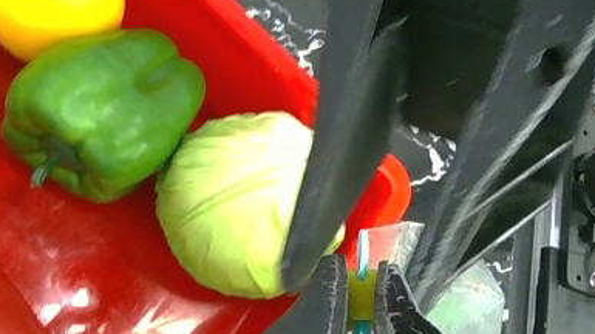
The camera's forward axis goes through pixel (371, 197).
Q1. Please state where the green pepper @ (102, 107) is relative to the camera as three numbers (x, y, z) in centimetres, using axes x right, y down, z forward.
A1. (-12.2, -4.1, 27.1)

